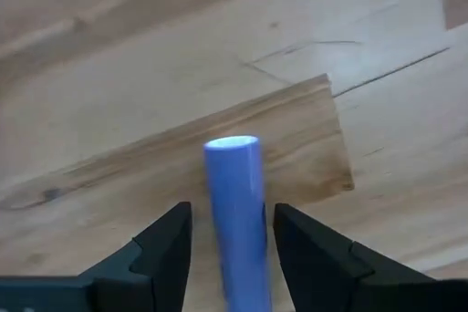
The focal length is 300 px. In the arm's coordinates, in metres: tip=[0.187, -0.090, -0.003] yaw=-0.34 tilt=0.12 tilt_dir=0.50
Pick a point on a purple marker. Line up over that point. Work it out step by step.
Purple marker: pixel (235, 210)
Going straight down, the gripper lands at: (238, 219)
Error right in the image ≈ -0.003 m
Error up in the image ≈ 0.009 m
Image right, in the arm's axes = (cos(yaw), sin(yaw)) = (cos(-0.34), sin(-0.34)) = (0.943, -0.333)
Image up, in the arm's axes = (-sin(yaw), cos(yaw)) = (0.333, 0.943)
Move = error right * image right + error up * image up = -0.003 * (0.943, -0.333) + 0.009 * (0.333, 0.943) = (0.000, 0.009) m
Goal = tip + move = (0.187, -0.090) + (0.000, 0.009) = (0.187, -0.081) m
Distance to move = sqrt(0.000^2 + 0.009^2) = 0.009 m
Lined up before the move (within 0.02 m)? 0.009 < 0.02, so yes
